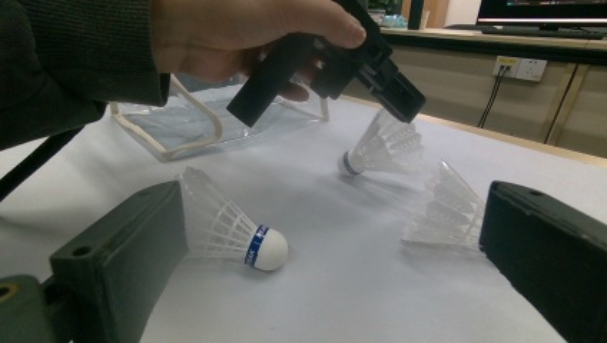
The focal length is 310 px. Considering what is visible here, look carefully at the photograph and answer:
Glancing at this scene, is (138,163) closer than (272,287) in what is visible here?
No

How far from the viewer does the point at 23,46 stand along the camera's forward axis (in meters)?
0.16

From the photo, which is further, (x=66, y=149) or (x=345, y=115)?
(x=345, y=115)

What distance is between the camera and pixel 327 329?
16.4 centimetres

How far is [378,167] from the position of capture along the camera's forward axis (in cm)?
29.8

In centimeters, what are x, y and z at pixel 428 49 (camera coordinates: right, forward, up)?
(56.9, 140.1, 55.1)

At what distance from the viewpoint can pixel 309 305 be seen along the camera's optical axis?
177 mm

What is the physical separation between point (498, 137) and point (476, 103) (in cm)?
99.8

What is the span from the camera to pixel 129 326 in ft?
0.20

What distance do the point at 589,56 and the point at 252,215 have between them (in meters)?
1.36

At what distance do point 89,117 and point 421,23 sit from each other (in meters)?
1.64

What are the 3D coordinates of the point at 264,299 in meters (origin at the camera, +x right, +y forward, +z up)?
(-0.023, 0.180, -0.075)

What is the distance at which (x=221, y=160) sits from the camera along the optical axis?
343 mm

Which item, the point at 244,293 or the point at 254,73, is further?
the point at 254,73

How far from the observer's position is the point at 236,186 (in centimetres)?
29.4

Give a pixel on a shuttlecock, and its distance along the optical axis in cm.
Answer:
(382, 143), 28.4 cm

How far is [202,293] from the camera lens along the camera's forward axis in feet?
0.60

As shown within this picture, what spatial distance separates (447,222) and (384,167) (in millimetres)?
104
